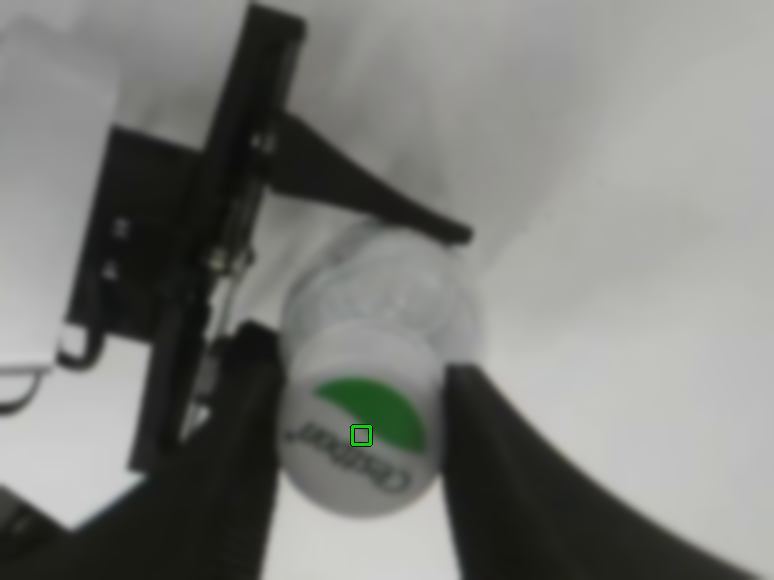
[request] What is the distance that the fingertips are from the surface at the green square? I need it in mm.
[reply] 12 millimetres
